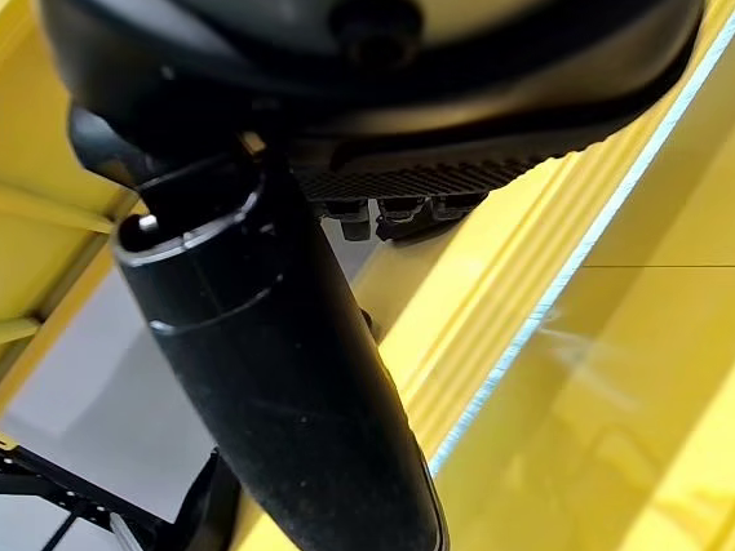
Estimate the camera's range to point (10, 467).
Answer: around 63.5 cm
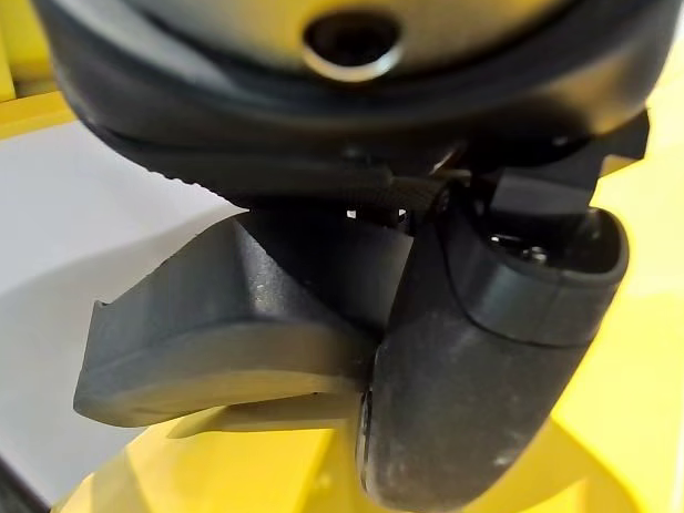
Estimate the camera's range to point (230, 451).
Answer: around 12.0 cm
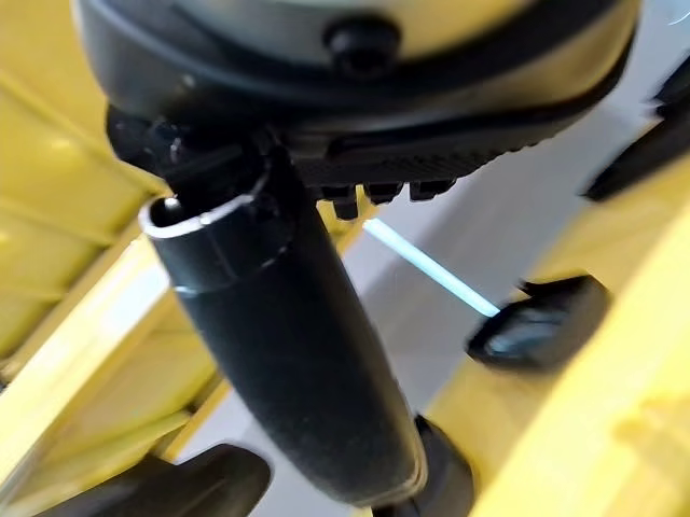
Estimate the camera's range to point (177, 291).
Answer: around 6.3 cm
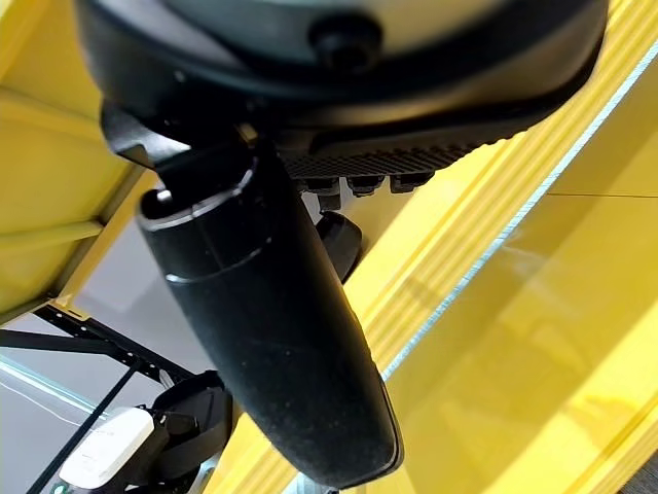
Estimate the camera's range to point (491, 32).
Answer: around 4.3 cm
